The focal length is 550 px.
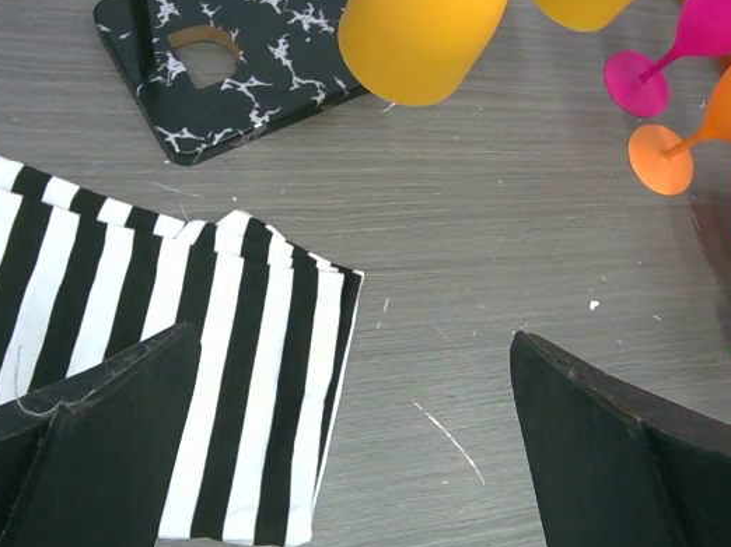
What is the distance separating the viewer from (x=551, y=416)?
11.9 cm

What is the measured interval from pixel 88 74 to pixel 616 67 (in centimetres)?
48.0

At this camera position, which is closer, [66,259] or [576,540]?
[576,540]

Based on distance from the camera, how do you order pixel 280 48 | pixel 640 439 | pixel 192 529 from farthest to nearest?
pixel 280 48 → pixel 192 529 → pixel 640 439

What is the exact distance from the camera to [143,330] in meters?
0.358

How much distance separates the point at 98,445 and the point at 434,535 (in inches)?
13.37

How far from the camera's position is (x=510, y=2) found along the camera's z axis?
1.744 ft

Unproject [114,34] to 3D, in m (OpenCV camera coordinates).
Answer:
(-0.183, -0.174, 0.394)

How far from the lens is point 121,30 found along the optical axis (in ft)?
1.301

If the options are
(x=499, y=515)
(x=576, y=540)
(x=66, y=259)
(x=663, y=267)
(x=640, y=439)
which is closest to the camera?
(x=640, y=439)

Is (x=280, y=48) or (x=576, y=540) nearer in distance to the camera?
(x=576, y=540)

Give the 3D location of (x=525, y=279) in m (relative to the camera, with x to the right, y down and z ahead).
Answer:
(0.132, 0.005, 0.454)

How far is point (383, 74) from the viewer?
30.4cm

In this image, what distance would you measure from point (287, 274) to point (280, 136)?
117mm

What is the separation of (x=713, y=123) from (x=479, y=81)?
0.195m

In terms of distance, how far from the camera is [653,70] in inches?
20.38

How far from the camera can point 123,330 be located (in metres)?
0.355

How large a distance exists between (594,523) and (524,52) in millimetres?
505

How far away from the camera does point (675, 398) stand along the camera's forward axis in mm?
462

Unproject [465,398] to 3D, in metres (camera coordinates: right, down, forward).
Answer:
(0.075, 0.094, 0.413)

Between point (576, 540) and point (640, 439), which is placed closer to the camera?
point (640, 439)

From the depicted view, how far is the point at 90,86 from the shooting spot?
1.310ft

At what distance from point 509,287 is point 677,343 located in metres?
0.166
